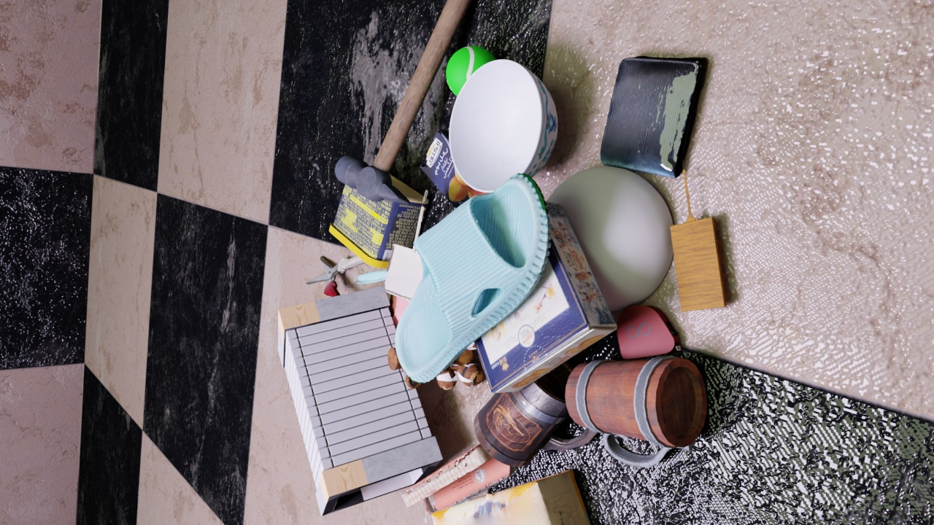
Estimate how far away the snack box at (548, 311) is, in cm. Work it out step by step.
Edge pixels: (548, 203), (608, 335)
Physical size parallel to the image plane ≈ 14.5 cm
Size in pixels = √((608 − 548)² + (335 − 203)²) = 145 px
Focal length ≈ 670 px
Depth = focal length × physical size ÷ size in pixels = 670 × 14.5 ÷ 145 = 67.0 cm
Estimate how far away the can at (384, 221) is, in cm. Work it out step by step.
Edge pixels: (392, 175), (363, 260)
Physical size parallel to the image plane ≈ 12.9 cm
Size in pixels = √((392 − 363)² + (260 − 175)²) = 90 px
Depth = focal length × physical size ÷ size in pixels = 670 × 12.9 ÷ 90 = 96.0 cm
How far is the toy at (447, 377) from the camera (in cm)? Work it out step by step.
Edge pixels: (389, 368), (483, 370)
Physical size parallel to the image plane ≈ 11.7 cm
Size in pixels = √((483 − 389)² + (370 − 368)²) = 94 px
Depth = focal length × physical size ÷ size in pixels = 670 × 11.7 ÷ 94 = 83.4 cm
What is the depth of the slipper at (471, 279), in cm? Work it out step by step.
Edge pixels: (394, 338), (546, 209)
Physical size parallel to the image plane ≈ 20.1 cm
Size in pixels = √((546 − 394)² + (338 − 209)²) = 199 px
Depth = focal length × physical size ÷ size in pixels = 670 × 20.1 ÷ 199 = 67.7 cm
